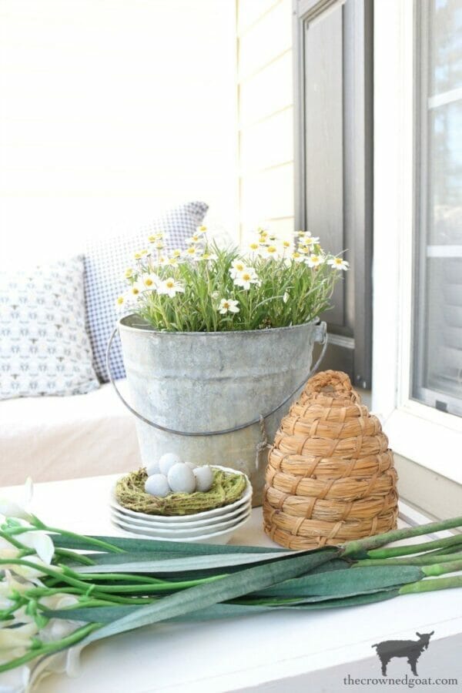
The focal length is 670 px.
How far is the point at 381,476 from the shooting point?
0.85m

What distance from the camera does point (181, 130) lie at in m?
2.97

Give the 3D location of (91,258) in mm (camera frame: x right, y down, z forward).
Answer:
(-462, -291, 2215)

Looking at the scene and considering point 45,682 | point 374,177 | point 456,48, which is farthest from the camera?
point 374,177

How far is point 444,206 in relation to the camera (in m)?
1.32

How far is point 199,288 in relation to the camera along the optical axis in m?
0.98

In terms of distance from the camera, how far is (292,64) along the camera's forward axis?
2176 millimetres

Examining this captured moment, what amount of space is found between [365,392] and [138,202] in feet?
5.39

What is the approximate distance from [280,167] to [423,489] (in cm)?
150

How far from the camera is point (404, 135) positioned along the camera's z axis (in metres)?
1.41

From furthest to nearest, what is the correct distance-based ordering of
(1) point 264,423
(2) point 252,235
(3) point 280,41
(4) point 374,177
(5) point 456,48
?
(2) point 252,235 → (3) point 280,41 → (4) point 374,177 → (5) point 456,48 → (1) point 264,423

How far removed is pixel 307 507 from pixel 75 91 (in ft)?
8.09

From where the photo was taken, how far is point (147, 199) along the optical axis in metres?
2.96

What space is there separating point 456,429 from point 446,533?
10.9 inches

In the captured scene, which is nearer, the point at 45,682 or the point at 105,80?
the point at 45,682

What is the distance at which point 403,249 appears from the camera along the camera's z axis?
4.66 feet

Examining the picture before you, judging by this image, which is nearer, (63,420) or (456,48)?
(456,48)

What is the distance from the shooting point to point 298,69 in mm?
1936

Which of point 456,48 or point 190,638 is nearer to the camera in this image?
point 190,638

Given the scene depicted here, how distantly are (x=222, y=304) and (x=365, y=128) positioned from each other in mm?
821

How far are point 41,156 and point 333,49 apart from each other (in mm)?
1510

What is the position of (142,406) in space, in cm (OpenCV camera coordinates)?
(-14, 9, 103)

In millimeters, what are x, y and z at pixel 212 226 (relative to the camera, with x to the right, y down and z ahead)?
(-71, -450, 2520)
